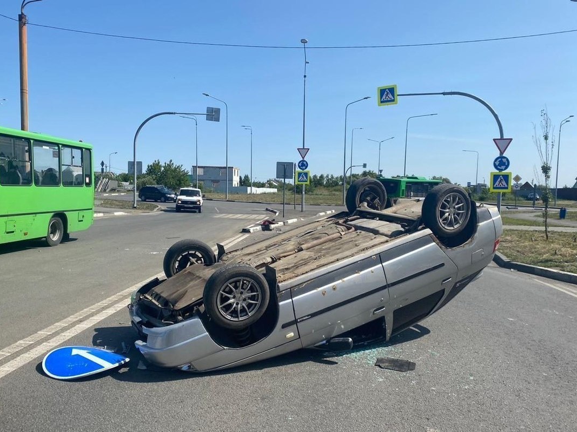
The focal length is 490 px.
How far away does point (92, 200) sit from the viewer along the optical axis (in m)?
16.1

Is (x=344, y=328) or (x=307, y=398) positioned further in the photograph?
(x=344, y=328)

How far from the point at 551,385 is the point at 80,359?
4.33 meters

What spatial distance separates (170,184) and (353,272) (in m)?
71.4

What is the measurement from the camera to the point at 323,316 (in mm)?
4612

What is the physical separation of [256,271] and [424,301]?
1.99 meters

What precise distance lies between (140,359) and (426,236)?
317 centimetres

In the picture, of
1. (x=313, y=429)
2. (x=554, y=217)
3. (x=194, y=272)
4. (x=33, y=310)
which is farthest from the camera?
(x=554, y=217)

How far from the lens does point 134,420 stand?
11.8ft

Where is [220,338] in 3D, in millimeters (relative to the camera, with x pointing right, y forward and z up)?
(-635, 4576, -1148)

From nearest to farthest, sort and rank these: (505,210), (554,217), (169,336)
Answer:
(169,336), (554,217), (505,210)

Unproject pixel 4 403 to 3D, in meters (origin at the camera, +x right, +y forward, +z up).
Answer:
(-2.24, 3.83, -1.47)

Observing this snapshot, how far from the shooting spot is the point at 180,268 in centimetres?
603

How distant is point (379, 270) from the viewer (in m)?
4.81

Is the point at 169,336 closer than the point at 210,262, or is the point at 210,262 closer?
the point at 169,336

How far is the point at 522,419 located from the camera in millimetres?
3789

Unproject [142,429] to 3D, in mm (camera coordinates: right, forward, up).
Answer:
(-1036, 3473, -1518)

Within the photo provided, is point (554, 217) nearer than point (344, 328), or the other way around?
point (344, 328)

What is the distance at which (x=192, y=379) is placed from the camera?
438cm

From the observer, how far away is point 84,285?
27.6 ft

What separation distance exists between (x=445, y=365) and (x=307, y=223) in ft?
8.99

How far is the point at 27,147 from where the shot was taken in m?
12.8

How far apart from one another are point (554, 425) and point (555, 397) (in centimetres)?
59
